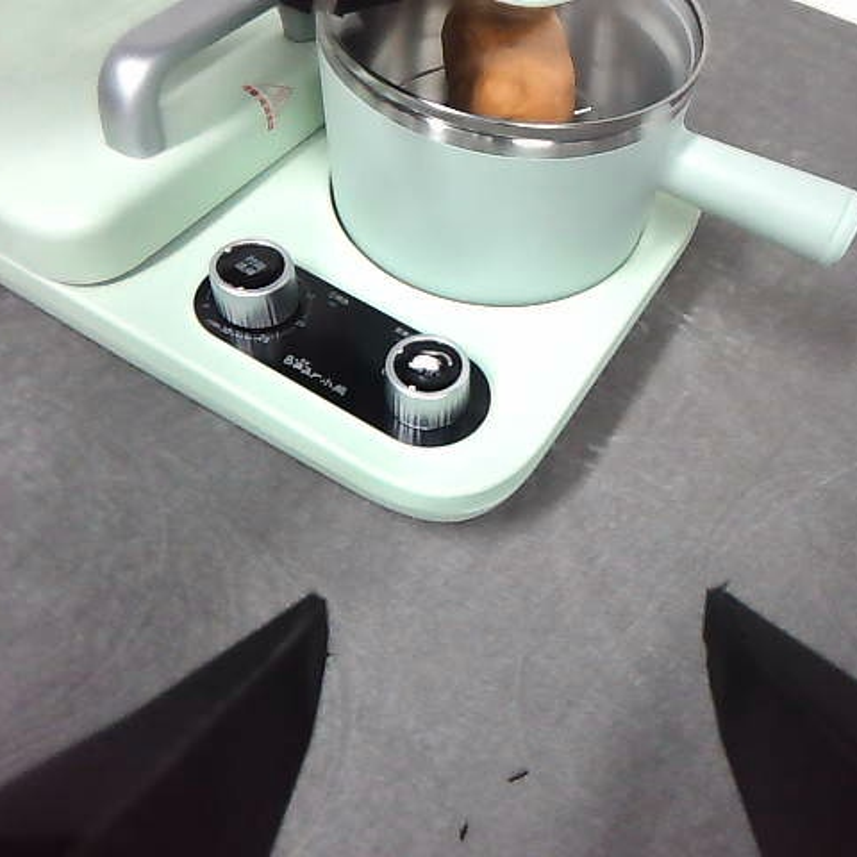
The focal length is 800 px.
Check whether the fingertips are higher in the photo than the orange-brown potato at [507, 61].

no

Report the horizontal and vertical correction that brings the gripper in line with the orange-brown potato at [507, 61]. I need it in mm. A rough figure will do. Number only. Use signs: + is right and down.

[-2, -91]

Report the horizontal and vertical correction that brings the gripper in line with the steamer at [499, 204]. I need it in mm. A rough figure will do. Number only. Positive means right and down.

[-6, -39]

